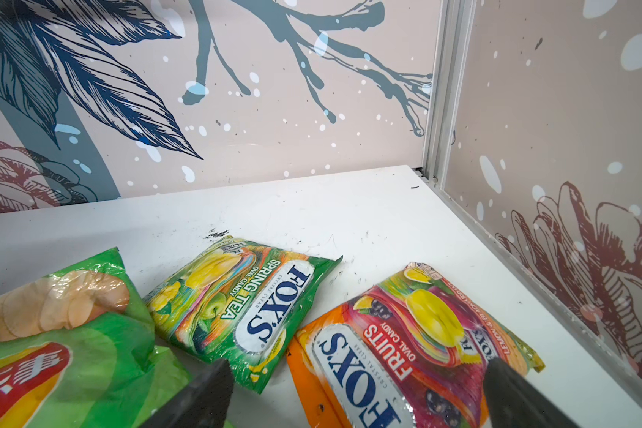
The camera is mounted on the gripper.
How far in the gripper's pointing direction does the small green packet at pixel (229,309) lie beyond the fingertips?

0.100 meters

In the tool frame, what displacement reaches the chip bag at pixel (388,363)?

0.020 meters to the right, 0.071 meters down, 0.056 meters forward

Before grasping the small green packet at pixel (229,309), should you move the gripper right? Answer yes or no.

no

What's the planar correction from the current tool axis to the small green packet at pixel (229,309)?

0.110 meters to the left, 0.067 meters down

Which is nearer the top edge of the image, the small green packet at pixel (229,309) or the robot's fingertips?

the small green packet at pixel (229,309)

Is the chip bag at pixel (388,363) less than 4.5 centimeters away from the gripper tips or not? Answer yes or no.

no

